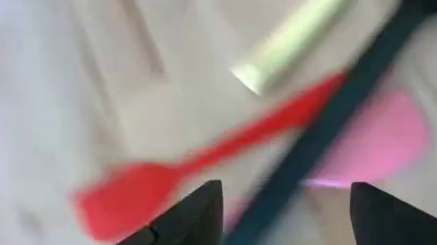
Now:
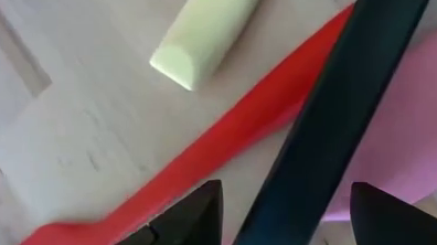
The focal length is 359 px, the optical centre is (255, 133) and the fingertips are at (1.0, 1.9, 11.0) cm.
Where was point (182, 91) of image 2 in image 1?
[248, 93]
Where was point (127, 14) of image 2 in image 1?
[224, 43]
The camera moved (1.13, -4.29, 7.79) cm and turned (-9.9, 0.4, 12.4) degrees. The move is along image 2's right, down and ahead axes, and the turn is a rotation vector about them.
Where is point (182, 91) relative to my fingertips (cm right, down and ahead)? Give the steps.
Same point in image 1: (248, 93)
Lens distortion: small
Corrected for the turn = (248, 93) rotated by (9.9, -0.4, -12.4) degrees = (230, 32)
Shift in y = 32 - 91 = -59 px
Pixels from centre = 32 - 133 = -101 px
Depth = (focal length · move down - pixels from centre · move ahead) / shift = (359 · (-4.29) - (-101) · 7.79) / (-59) = (-1540.11 - (-786.79)) / (-59) = -753.32 / (-59) = 12.8 cm
Right of the camera = (x - centre x) · depth / focal length = (182 - 255) · 12.8 / 359 = -2.6 cm
Down from the camera = (y - centre y) · depth / focal length = (91 - 133) · 12.8 / 359 = -1.5 cm
From the fingertips = (right, down, depth) - fingertips = (-2.6, -1.5, 12.8) - (1.0, 1.9, 11.0) = (-3.6, -3.4, 1.8) cm
Between the fingers? no
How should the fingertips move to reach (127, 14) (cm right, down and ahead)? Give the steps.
Same point in image 1: (224, 43)
Lens distortion: small
Corrected for the turn = (224, 43) rotated by (9.9, -0.4, -12.4) degrees = (193, -16)
Shift in x = 193 - 127 = 66 px
Pixels from centre = 193 - 255 = -62 px
Depth = (focal length · move right - pixels from centre · move ahead) / shift = (359 · 1.13 - (-62) · 7.79) / 66 = (405.67 - (-482.98)) / 66 = 888.65 / 66 = 13.5 cm
Right of the camera = (x - centre x) · depth / focal length = (127 - 255) · 13.5 / 359 = -4.8 cm
Down from the camera = (y - centre y) · depth / focal length = (14 - 133) · 13.5 / 359 = -4.5 cm
From the fingertips = (right, down, depth) - fingertips = (-4.8, -4.5, 13.5) - (1.0, 1.9, 11.0) = (-5.8, -6.4, 2.5) cm
Between the fingers? no
